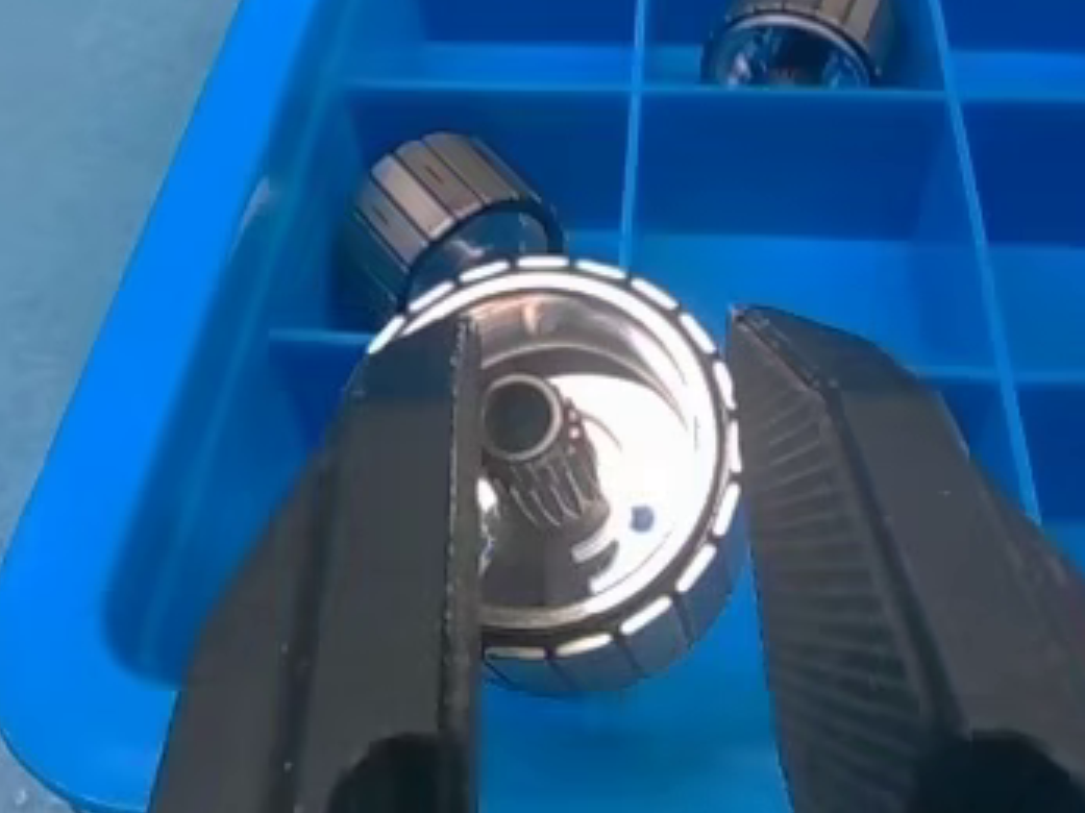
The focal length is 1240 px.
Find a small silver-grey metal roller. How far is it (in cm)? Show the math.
Position in the image: (814, 7)
Endpoints: (726, 17), (895, 17)
Span in the image = 895 - 726 = 169 px
Actual span: about 3.0 cm
Distance from the camera = focal length * actual span / span in the image = 1240 * 3.0 / 169 = 22.0 cm
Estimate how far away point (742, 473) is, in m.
0.095
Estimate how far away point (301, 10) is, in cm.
19.6
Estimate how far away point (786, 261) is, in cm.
22.1
